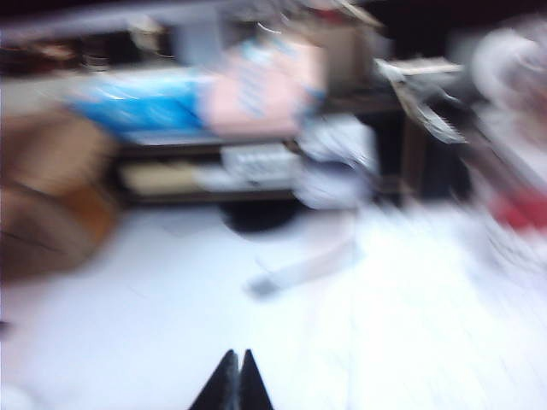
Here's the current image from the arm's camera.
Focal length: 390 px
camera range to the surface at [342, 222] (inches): 19
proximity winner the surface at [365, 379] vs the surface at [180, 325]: surface at [365, 379]
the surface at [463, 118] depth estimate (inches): 24
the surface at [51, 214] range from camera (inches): 15
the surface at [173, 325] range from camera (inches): 14
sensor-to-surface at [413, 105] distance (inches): 18
